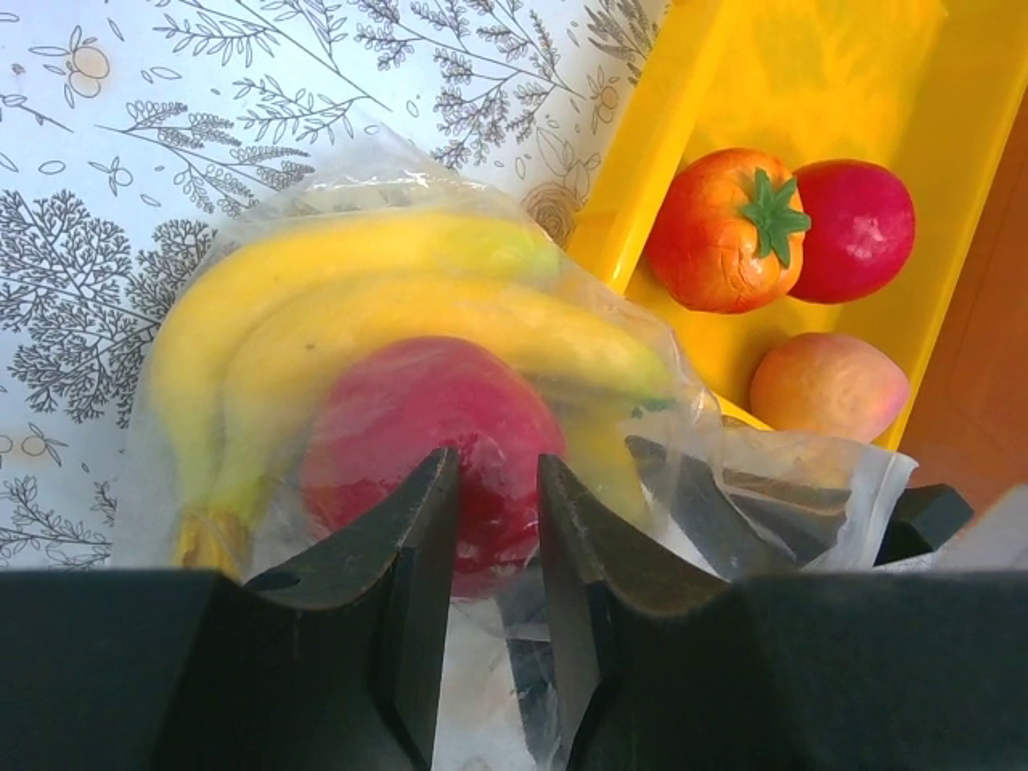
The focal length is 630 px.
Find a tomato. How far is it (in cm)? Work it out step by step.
Position in the image: (726, 236)
Endpoints: (714, 310), (742, 148)
Span in pixels = sqrt((742 - 714)^2 + (310 - 148)^2) = 164 px
Actual span ≈ 7.4 cm
Depth = focal length * actual span / span in pixels = 630 * 7.4 / 164 = 28.4 cm
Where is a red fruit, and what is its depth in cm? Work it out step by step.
Position in the image: (858, 244)
Endpoints: (851, 299), (856, 161)
Span in pixels = sqrt((856 - 851)^2 + (299 - 161)^2) = 138 px
Actual span ≈ 7.3 cm
Depth = focal length * actual span / span in pixels = 630 * 7.3 / 138 = 33.3 cm
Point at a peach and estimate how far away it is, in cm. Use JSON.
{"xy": [829, 384], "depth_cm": 33.4}
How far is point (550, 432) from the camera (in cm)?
17.7
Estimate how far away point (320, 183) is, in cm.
24.2
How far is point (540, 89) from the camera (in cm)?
29.2
